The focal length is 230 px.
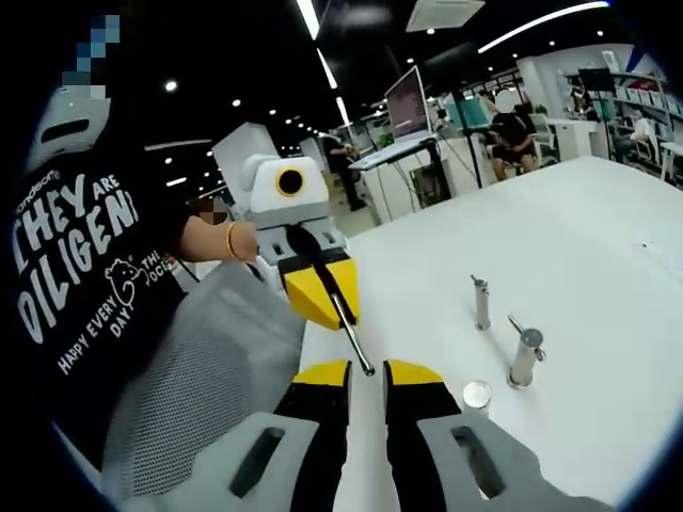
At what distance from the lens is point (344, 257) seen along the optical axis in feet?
0.54

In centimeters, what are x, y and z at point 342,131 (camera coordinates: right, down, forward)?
(-32.4, -300.5, 466.0)

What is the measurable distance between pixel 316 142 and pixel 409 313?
5.36m

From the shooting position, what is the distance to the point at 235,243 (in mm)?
273

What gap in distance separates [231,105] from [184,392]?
13.479ft

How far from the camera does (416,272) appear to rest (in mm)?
363

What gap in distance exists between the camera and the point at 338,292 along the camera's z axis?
13.4cm

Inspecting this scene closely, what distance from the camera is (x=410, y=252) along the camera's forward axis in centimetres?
42.5

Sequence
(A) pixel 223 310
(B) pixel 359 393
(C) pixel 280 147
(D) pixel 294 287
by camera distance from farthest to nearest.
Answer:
1. (C) pixel 280 147
2. (A) pixel 223 310
3. (B) pixel 359 393
4. (D) pixel 294 287

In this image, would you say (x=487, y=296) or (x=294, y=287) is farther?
(x=487, y=296)

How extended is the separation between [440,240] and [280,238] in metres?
0.33

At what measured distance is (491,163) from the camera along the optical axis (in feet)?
5.99

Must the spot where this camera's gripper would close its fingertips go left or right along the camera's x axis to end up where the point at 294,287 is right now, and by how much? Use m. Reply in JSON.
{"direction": "left", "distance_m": 0.043}

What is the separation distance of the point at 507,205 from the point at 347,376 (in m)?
0.52

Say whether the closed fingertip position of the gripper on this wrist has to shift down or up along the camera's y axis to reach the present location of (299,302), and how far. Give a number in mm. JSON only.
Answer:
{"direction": "up", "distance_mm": 36}

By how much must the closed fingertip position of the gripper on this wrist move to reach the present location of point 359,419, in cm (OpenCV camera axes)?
(-0.1, 9.6, 5.9)

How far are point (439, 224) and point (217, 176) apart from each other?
16.836ft

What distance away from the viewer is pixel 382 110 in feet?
14.54

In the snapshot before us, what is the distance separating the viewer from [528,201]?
15.82 inches

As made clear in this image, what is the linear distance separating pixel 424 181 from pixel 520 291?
2144mm

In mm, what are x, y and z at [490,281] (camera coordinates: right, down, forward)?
(185, 28, 273)

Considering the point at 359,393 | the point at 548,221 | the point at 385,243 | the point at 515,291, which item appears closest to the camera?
the point at 359,393

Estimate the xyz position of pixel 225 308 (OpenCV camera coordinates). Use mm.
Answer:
(-194, 72, 292)

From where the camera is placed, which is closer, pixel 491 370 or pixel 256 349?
pixel 491 370

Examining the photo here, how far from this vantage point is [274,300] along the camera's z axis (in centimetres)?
36.7

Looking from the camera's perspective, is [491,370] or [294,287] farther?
[491,370]

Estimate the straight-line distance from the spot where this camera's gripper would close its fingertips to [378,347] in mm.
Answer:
146
